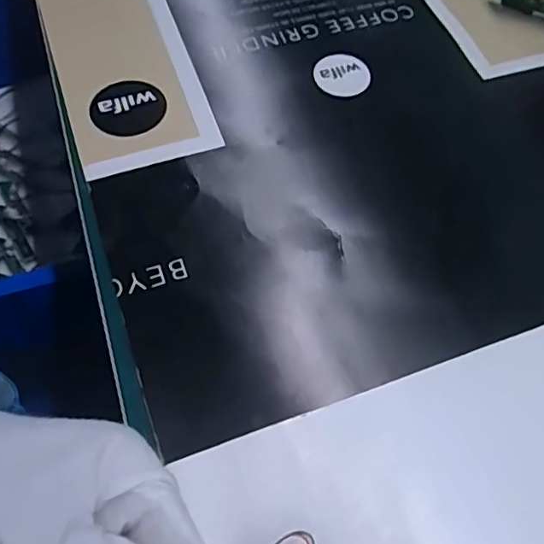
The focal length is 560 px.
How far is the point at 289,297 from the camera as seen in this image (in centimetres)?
26.4

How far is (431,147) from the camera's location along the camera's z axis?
1.024ft

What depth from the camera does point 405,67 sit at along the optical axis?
0.34 m

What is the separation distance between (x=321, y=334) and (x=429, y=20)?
238mm

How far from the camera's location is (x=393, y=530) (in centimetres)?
21.5

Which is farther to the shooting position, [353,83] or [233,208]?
[353,83]

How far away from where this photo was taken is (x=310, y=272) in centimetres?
27.0

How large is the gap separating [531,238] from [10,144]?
0.65 metres

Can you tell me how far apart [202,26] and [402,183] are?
165 millimetres

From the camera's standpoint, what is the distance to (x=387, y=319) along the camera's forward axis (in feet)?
0.85

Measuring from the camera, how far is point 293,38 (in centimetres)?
35.4

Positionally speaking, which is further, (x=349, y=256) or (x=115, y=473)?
(x=349, y=256)

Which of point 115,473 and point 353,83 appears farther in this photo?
point 353,83

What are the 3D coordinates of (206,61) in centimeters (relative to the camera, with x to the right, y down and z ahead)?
(-3.9, -12.6, 34.0)

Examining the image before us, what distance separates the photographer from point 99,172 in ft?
0.97

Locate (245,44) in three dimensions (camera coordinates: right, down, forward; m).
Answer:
(-0.016, -0.139, 0.346)

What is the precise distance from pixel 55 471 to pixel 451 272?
0.653 ft

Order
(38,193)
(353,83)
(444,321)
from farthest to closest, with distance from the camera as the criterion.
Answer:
(38,193) → (353,83) → (444,321)

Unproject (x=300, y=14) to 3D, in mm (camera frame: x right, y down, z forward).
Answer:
(18, -167, 366)

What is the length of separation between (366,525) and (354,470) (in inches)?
0.82

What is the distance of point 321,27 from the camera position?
35.9cm

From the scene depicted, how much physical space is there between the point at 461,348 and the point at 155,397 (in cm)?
13.6

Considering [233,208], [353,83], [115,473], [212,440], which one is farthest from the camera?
[353,83]
